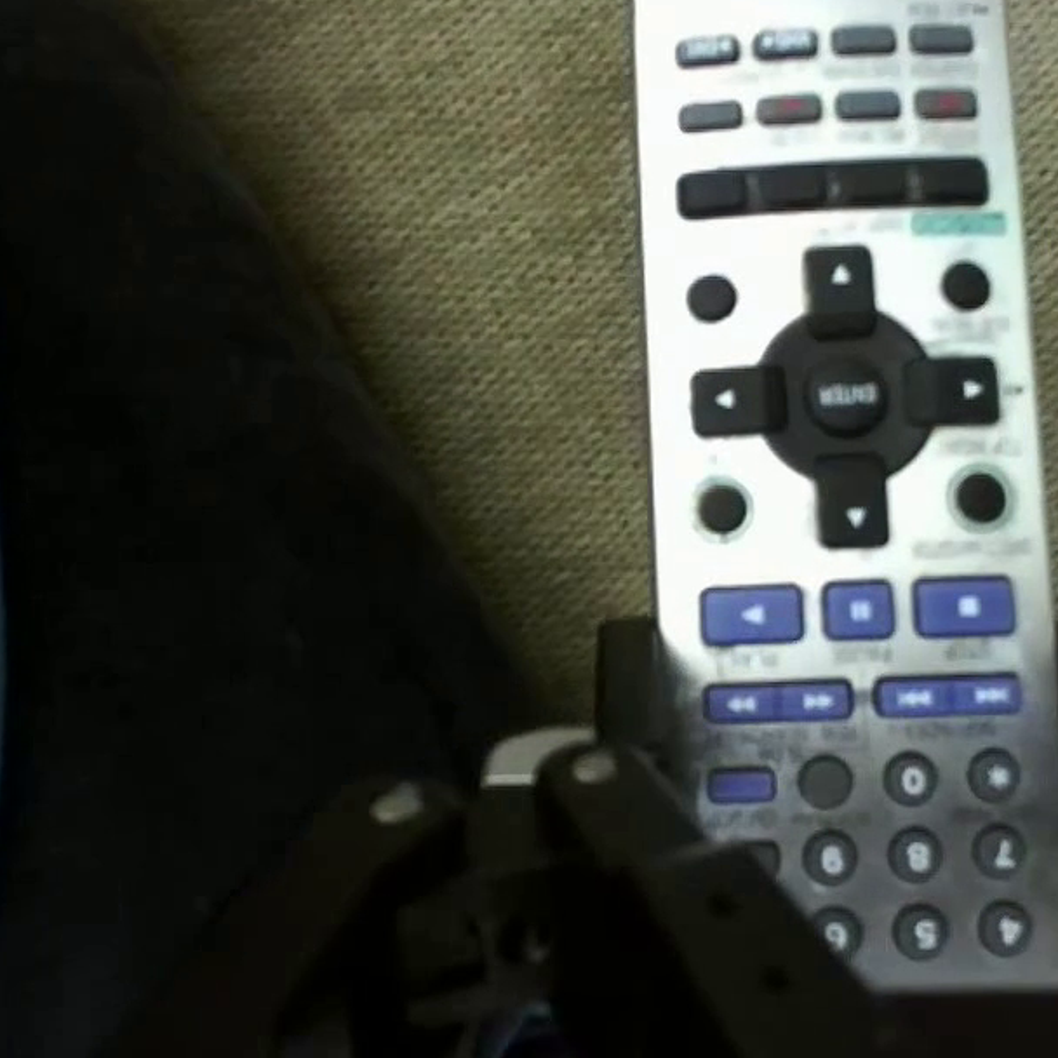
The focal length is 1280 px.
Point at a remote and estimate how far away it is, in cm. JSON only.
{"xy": [848, 488], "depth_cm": 16.8}
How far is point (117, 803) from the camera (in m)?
0.173
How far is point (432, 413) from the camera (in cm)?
29.8
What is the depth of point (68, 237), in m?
0.198
